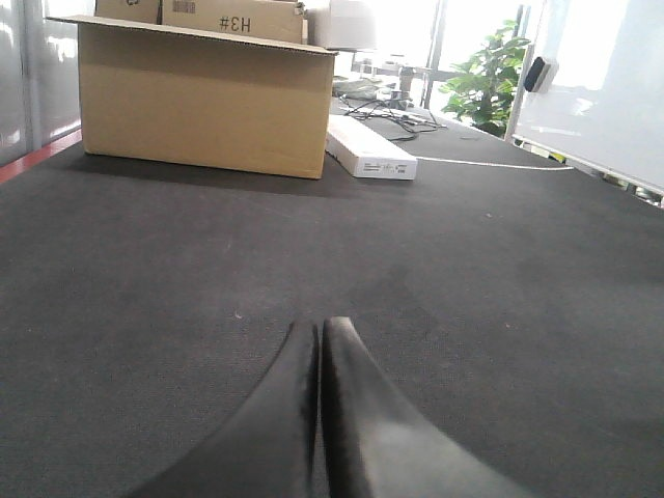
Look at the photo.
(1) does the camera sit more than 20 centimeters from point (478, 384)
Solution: yes
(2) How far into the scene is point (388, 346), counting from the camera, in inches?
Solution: Around 18.6 inches.
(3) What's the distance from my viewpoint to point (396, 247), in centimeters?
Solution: Estimated at 71.5 centimeters.
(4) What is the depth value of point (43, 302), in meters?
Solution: It's 0.471 meters away.
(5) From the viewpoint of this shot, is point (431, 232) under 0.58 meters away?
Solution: no
